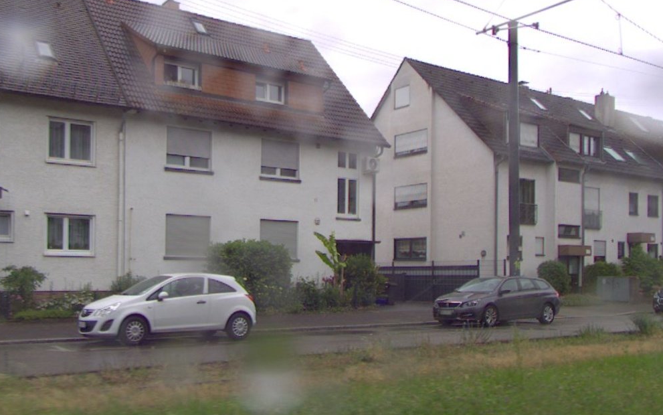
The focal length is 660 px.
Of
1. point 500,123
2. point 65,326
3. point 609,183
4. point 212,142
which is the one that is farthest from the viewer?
point 609,183

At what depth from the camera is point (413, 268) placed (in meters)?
32.3

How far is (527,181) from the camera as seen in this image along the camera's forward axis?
35.3 m

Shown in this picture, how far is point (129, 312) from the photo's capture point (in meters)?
13.0

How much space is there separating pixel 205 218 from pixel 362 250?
19.5ft

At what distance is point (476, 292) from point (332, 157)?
9.15 metres

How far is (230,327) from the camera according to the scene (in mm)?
14417

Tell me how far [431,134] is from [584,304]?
1147cm

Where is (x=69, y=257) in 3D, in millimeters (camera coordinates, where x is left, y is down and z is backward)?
(8169, 1472, -19659)

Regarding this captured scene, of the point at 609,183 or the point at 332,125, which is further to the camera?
the point at 609,183

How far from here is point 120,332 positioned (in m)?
12.8

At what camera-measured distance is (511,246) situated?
2822 cm

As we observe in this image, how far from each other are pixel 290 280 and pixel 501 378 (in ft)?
48.4

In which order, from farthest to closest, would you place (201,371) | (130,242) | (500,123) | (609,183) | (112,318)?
(609,183) → (500,123) → (130,242) → (112,318) → (201,371)

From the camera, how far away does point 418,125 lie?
36575mm

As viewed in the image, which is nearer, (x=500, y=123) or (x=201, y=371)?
(x=201, y=371)

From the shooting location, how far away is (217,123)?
23416 mm

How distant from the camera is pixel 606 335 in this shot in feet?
47.9

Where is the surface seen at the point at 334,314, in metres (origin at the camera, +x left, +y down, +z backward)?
(-0.08, 3.20, -20.63)

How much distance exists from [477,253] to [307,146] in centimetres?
1174

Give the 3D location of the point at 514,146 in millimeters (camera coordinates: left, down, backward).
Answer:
(-7334, -2344, -28576)

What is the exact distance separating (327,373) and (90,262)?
13944 mm

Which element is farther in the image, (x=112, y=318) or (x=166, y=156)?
(x=166, y=156)
